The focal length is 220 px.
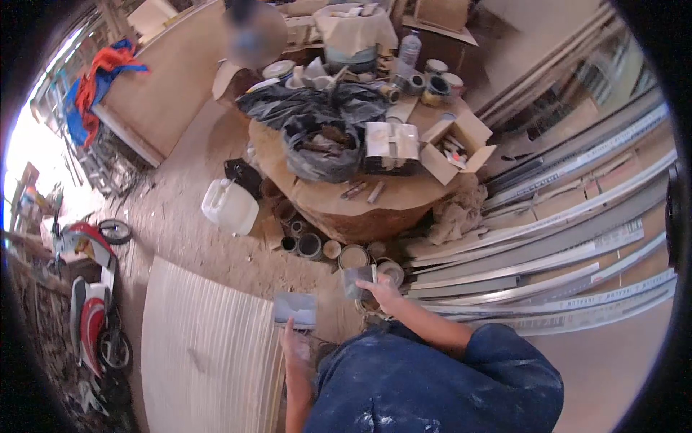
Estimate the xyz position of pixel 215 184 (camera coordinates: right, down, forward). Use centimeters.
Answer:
(-86.5, -21.8, 127.9)

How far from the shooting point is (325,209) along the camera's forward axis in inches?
32.27

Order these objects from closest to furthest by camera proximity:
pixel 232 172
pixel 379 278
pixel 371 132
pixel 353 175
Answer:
pixel 379 278 < pixel 371 132 < pixel 353 175 < pixel 232 172

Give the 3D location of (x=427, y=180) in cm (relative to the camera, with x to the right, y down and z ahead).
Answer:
(32.8, -14.9, 84.4)

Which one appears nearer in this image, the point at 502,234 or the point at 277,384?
the point at 277,384

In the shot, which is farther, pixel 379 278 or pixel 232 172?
pixel 232 172

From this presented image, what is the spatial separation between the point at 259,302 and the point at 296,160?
48.7cm

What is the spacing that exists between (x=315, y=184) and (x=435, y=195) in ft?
1.57

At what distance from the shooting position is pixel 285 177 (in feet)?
2.73

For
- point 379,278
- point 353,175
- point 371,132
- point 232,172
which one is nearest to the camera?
point 379,278

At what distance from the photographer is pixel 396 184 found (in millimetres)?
820

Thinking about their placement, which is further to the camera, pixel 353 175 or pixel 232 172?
pixel 232 172

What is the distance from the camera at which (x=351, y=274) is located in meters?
0.57

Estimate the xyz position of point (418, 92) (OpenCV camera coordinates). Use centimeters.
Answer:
(34.3, -58.8, 88.8)

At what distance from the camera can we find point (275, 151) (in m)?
0.87

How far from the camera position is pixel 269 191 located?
1.55m

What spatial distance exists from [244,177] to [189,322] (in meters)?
1.11

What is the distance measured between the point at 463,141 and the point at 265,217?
53.28 inches

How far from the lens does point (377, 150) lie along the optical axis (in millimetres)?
702

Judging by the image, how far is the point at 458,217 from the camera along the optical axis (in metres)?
0.97

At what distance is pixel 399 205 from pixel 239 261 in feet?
4.09

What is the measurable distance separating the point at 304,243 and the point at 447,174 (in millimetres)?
979

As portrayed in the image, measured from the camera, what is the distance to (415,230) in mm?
1165
